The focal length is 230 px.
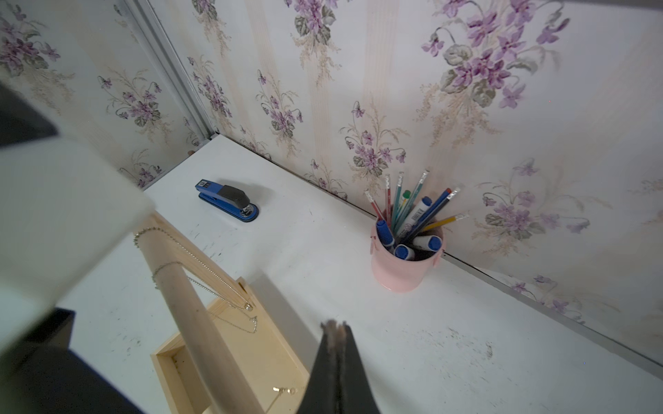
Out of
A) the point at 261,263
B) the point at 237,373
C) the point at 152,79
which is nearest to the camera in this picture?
the point at 237,373

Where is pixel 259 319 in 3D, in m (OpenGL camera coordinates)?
(-0.121, -0.175, -0.380)

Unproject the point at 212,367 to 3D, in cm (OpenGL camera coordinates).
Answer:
(-7.0, -8.8, -13.4)

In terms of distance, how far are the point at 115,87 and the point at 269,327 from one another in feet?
1.93

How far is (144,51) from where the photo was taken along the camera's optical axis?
1.728ft

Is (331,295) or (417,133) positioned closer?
(417,133)

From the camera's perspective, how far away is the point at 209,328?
0.487ft

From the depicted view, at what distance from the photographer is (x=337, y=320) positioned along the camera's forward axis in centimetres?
37.4

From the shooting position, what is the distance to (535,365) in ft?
1.07

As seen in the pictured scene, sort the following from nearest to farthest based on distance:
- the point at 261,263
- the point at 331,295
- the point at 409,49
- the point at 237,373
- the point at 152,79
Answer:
1. the point at 237,373
2. the point at 409,49
3. the point at 331,295
4. the point at 261,263
5. the point at 152,79

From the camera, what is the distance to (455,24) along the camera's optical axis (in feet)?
0.77

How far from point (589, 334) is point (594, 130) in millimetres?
309

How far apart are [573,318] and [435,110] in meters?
0.38

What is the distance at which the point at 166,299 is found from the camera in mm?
162

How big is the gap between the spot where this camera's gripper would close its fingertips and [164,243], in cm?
16.8

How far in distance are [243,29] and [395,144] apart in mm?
313

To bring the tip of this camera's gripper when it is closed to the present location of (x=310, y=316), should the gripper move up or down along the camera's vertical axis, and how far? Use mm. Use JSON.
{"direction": "down", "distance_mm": 119}

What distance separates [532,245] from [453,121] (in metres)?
0.21

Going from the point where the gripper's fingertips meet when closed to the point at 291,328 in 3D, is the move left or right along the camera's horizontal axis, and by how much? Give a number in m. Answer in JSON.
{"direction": "left", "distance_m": 0.067}

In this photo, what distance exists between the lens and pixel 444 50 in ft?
0.83

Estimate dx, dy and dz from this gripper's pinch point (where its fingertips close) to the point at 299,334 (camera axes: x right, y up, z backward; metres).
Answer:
(-0.054, -0.139, -0.271)

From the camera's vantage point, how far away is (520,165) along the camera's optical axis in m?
0.28

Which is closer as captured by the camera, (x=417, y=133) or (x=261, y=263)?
(x=417, y=133)

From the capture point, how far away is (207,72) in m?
0.53

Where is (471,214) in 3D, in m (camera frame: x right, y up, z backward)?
(0.217, -0.013, -0.366)

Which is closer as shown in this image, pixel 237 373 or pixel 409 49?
pixel 237 373

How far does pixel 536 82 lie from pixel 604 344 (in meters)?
0.38
